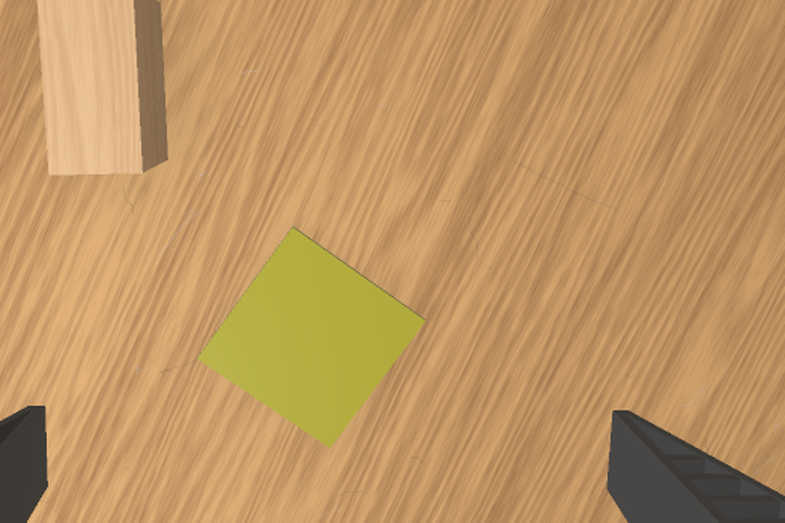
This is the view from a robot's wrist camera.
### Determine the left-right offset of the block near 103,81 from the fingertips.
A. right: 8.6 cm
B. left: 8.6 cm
B

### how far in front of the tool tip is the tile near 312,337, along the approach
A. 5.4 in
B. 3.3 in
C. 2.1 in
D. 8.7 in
D

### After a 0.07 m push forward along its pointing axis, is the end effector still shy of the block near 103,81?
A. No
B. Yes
B

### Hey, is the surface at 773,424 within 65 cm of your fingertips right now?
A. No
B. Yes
B

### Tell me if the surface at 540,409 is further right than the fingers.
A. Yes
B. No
A

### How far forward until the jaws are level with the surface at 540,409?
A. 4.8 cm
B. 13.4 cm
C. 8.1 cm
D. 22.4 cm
D

